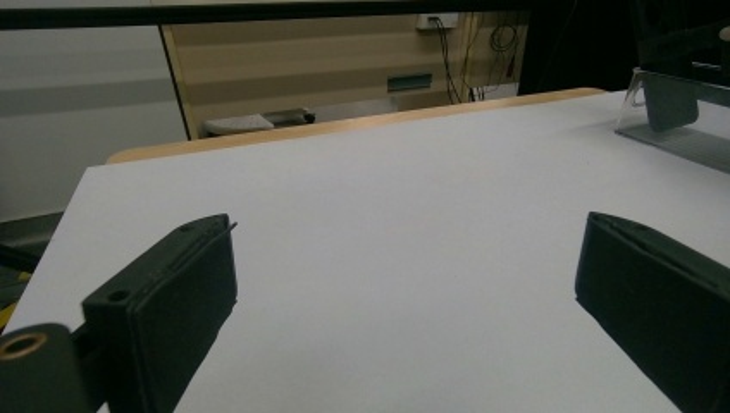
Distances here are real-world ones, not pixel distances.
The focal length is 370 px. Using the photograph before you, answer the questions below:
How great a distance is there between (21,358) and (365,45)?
155.1 centimetres

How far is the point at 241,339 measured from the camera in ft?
0.629

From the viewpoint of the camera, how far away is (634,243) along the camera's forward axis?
3.16 inches

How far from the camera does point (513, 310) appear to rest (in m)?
0.209

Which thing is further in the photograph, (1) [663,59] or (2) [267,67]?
(2) [267,67]

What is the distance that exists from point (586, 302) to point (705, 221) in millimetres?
280

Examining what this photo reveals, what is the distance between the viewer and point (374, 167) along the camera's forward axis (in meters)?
0.363

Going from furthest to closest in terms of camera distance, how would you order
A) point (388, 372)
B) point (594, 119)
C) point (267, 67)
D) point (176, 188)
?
point (267, 67), point (594, 119), point (176, 188), point (388, 372)

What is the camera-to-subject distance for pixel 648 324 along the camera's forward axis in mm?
77

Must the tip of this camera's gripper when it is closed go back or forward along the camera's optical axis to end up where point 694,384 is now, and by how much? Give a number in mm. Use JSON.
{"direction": "back", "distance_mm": 45}

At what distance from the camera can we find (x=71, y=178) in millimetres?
1254

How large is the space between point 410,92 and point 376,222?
146.5 centimetres

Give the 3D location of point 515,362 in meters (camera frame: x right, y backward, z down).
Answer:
(0.074, -0.181, 0.076)

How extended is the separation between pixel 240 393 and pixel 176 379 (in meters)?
0.114

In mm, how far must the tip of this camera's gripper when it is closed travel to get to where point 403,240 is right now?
155

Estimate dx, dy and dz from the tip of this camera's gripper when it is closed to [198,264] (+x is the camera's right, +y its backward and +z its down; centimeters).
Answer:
(-4.4, 3.7, 0.5)

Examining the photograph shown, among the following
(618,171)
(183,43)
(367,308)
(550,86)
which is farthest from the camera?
(550,86)

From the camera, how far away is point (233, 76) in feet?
4.387

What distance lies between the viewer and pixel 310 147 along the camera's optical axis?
407 millimetres

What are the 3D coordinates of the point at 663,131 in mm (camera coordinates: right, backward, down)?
(321, -396, -80)

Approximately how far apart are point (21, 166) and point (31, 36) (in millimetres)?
405

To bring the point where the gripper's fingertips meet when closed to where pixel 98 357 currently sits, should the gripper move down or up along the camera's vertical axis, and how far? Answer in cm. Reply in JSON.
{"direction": "down", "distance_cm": 1.7}

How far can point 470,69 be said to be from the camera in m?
1.698

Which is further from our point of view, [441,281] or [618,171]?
[618,171]

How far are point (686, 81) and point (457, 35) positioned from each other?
1.365 m

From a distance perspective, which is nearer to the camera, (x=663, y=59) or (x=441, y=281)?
(x=441, y=281)

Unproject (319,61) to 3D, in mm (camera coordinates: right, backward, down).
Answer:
(-171, -1422, -554)
